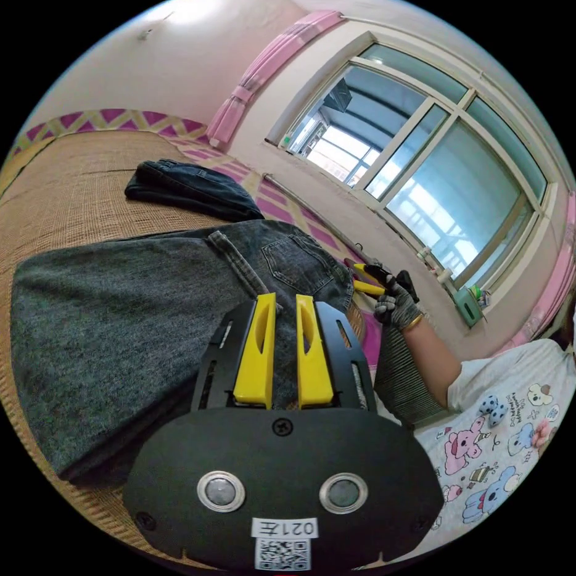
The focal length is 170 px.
Between point (218,147) and point (227,199), the one more in the foreground is point (227,199).
Between point (205,403) and point (201,194), the one more in the foreground is point (205,403).
The Euclidean distance from point (289,196) to point (218,147) measures 1015 mm.
The camera sees point (389,166) at a depth of 907 mm.
A string stretched from point (205,403) to point (418,284) would measure 1279 mm.
